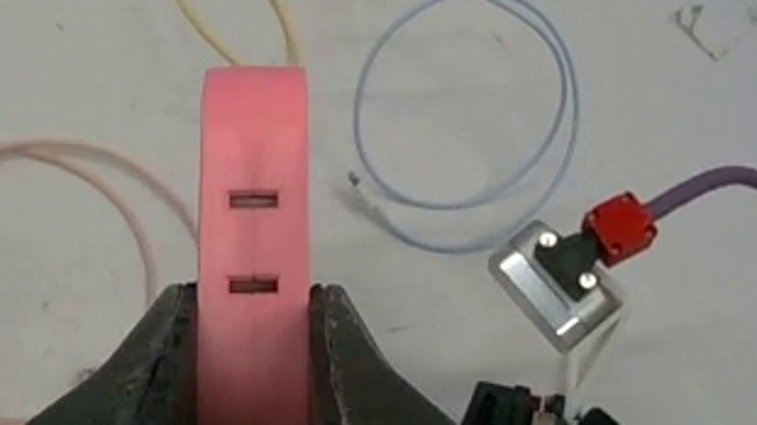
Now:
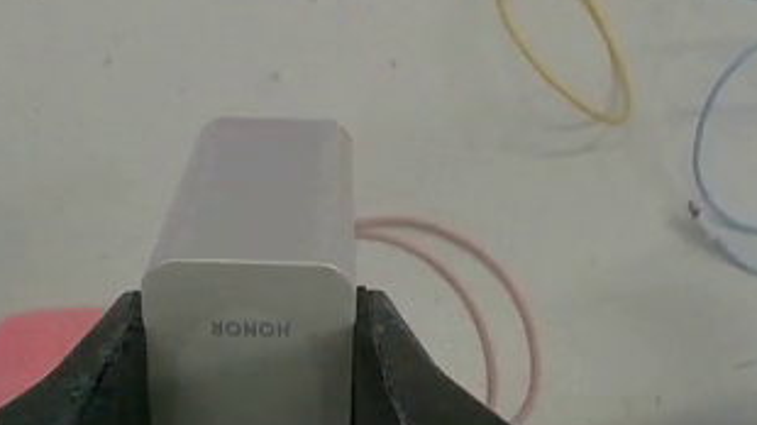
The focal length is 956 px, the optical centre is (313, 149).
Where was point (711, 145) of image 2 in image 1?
[380, 125]
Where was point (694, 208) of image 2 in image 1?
[354, 178]
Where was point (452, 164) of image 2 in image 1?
[114, 127]
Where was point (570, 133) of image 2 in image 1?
hidden
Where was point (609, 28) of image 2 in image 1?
[286, 12]
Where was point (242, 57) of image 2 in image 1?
out of view
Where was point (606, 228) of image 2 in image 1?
hidden
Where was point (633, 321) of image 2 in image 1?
hidden
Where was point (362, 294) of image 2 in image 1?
on the gripper
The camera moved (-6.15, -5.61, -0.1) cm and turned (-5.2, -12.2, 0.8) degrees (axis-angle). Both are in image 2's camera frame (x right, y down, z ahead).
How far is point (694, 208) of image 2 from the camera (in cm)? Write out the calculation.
Same point in image 1: (354, 178)
Lens distortion: small
Corrected for the turn = (354, 178) rotated by (5.2, 12.2, -0.8) degrees = (563, 88)
Parallax in x = 563 - 694 = -131 px
Pixels from centre = 563 - 313 = 250 px
Depth = (focal length * move right - pixels from centre * move ahead) / parallax = (956 * (-6.15) - 250 * (-0.1)) / (-131) = (-5879.4 - (-25)) / (-131) = -5854.4 / (-131) = 44.7 cm
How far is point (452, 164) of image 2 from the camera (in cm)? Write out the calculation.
Same point in image 1: (114, 127)
Lens distortion: small
Corrected for the turn = (114, 127) rotated by (5.2, 12.2, -0.8) degrees = (319, 42)
Parallax in x = 319 - 452 = -133 px
Pixels from centre = 319 - 313 = 6 px
Depth = (focal length * move right - pixels from centre * move ahead) / parallax = (956 * (-6.15) - 6 * (-0.1)) / (-133) = (-5879.4 - (-0.6)) / (-133) = -5878.8 / (-133) = 44.2 cm
